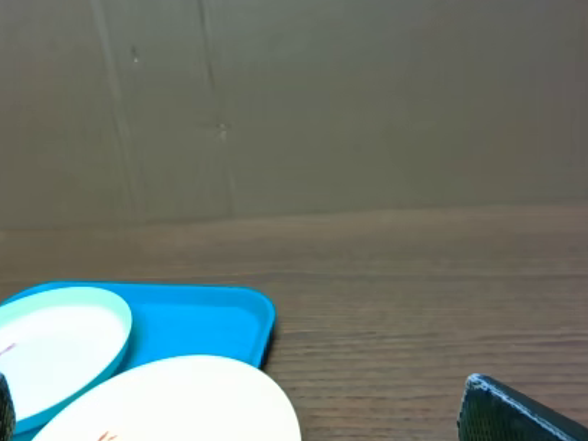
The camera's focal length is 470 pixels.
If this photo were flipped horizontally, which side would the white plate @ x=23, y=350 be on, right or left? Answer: right
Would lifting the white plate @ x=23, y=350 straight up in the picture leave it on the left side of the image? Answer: yes
